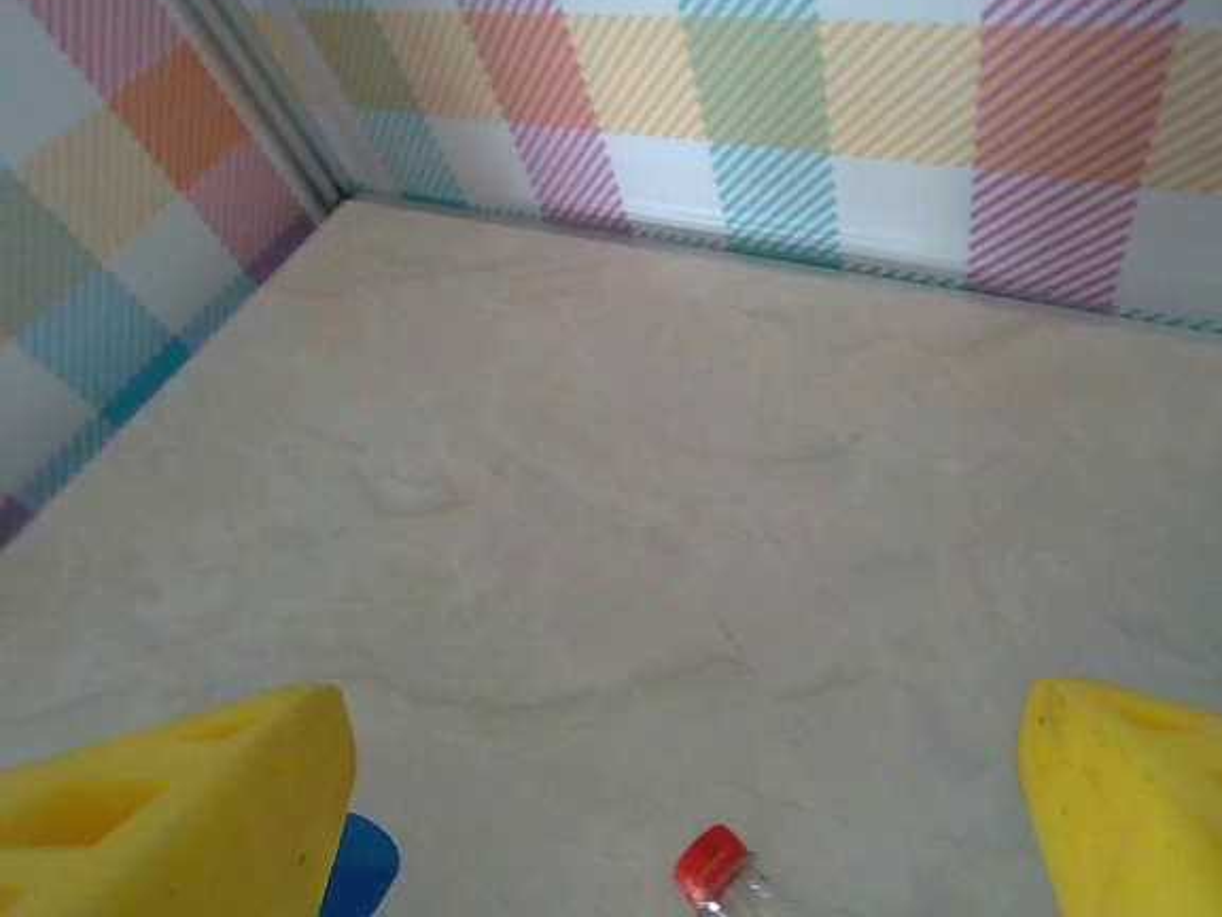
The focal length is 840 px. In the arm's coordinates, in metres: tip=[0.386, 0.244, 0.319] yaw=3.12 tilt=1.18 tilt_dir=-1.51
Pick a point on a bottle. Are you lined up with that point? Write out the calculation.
Bottle: at (718, 879)
Spot straight below the gripper: below the image
Error right in the image ~ -0.038 m
Error up in the image ~ 0.038 m
Image right, in the arm's axes = (cos(yaw), sin(yaw)) = (cos(3.12), sin(3.12)) = (-1.000, 0.022)
Image up, in the arm's axes = (-sin(yaw), cos(yaw)) = (-0.022, -1.000)
Move = error right * image right + error up * image up = -0.038 * (-1.000, 0.022) + 0.038 * (-0.022, -1.000) = (0.037, -0.039) m
Goal = tip + move = (0.386, 0.244) + (0.037, -0.039) = (0.423, 0.205) m
Distance to move = sqrt(0.037**2 + (-0.039)**2) = 0.054 m
Lined up (within 0.02 m)? 0.054 >= 0.02, so no
